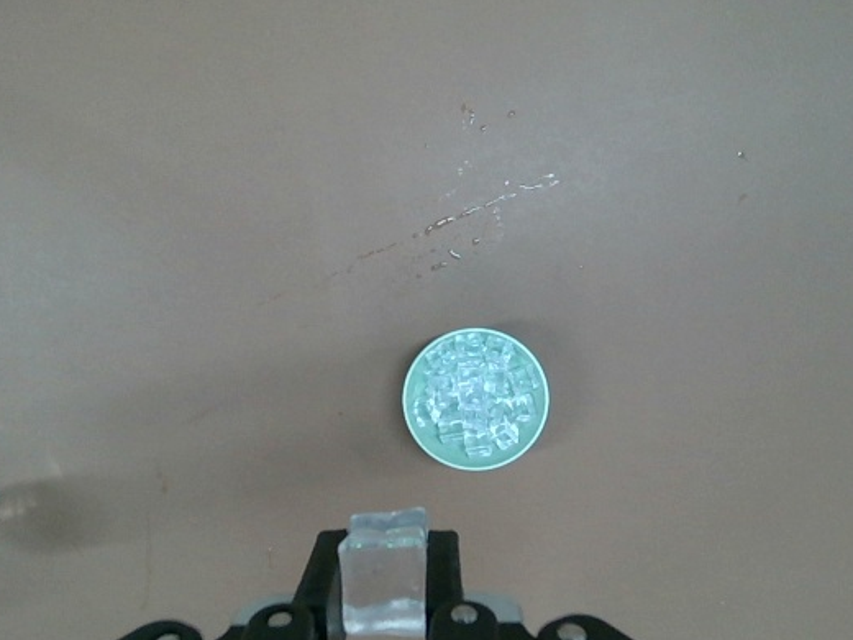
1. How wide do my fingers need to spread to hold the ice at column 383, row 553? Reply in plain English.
I'd estimate 1.9 centimetres.
